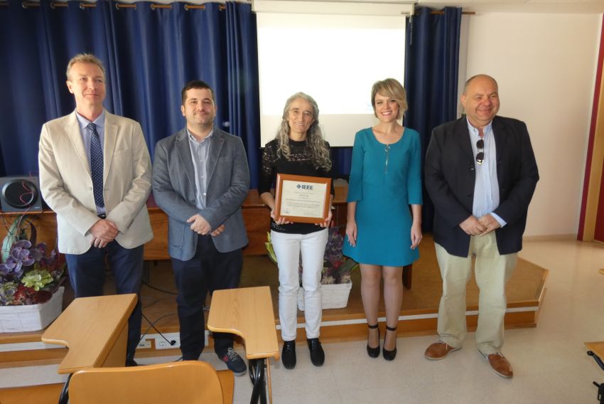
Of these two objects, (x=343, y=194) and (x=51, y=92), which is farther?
(x=51, y=92)

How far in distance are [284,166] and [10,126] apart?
11.5 feet

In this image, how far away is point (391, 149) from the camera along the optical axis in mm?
2004

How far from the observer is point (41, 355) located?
2.33 meters

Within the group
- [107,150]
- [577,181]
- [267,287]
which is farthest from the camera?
[577,181]

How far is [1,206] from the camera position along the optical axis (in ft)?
8.44

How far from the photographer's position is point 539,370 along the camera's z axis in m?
2.19

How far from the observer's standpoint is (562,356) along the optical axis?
2332mm

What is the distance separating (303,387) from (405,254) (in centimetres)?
92

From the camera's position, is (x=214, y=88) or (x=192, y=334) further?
(x=214, y=88)

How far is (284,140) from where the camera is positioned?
196cm

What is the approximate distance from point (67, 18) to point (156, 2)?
0.88 metres

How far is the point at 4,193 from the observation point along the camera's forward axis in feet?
8.27

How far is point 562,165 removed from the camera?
462 centimetres

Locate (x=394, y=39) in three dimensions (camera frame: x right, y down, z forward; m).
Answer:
(1.01, -1.77, 4.11)

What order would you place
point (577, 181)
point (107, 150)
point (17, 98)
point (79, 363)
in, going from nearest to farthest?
point (79, 363) → point (107, 150) → point (17, 98) → point (577, 181)

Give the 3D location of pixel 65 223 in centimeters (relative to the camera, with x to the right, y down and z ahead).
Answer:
(-120, 11, 191)

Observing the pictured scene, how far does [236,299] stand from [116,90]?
3296 millimetres

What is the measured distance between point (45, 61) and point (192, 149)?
2913 mm

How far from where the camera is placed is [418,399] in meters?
1.96

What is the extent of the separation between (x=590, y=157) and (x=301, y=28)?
3.77 m

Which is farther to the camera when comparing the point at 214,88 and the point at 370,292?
the point at 214,88

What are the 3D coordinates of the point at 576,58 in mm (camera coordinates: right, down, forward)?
(3229, -1684, 4418)
